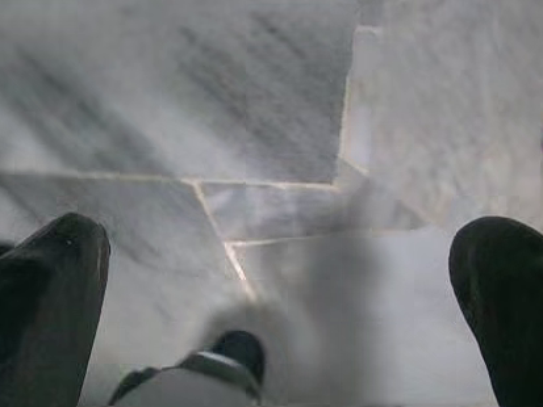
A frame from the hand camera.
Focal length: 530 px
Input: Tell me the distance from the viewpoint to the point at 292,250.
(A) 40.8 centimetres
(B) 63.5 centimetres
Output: B
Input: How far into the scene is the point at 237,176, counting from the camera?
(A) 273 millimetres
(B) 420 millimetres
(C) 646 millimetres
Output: C
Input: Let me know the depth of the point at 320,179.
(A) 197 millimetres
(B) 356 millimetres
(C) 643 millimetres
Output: C
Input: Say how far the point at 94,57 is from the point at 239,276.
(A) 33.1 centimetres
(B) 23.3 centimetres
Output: A
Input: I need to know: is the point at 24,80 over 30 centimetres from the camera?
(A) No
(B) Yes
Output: B
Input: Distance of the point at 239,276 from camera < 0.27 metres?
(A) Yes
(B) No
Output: B
